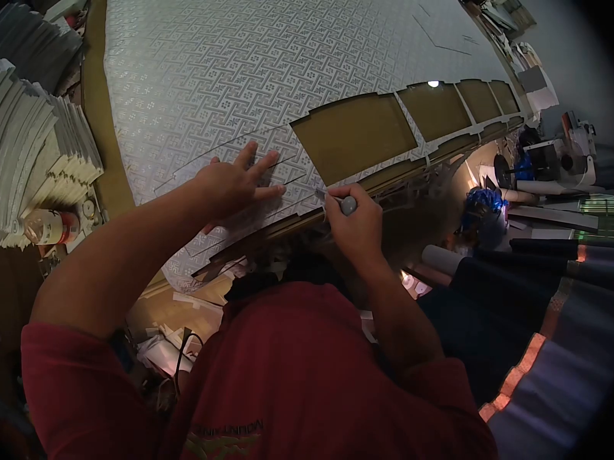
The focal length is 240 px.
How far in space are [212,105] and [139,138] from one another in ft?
0.530

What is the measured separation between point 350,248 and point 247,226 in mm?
181

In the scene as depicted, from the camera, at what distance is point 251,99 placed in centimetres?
39.2

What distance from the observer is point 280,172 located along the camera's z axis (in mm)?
410

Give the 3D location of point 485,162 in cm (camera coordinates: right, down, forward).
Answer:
(181.2, -65.4, 179.9)

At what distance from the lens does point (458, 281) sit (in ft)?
3.911

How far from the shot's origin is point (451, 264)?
1430 mm

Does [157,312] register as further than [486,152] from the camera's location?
No

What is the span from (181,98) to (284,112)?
21.0cm

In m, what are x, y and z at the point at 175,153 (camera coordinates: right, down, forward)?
(-0.239, -0.140, 0.367)

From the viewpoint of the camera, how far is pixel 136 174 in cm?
35.0

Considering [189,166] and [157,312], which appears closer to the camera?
[189,166]

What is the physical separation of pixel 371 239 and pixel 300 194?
162 millimetres

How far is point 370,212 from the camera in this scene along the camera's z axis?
0.320 m

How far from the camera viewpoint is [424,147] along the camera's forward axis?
1.559 ft

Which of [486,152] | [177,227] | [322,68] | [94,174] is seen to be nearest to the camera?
[177,227]

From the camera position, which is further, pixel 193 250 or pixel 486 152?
pixel 486 152

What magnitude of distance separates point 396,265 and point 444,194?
0.626 meters

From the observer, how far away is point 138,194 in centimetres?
35.0

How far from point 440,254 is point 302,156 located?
1.539 meters

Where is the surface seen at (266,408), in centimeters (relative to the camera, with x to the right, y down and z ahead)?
(-3.4, 16.9, 17.2)

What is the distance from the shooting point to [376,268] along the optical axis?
0.323 m

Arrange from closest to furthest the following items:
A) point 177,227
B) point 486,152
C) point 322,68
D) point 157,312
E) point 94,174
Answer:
point 177,227 < point 94,174 < point 322,68 < point 157,312 < point 486,152
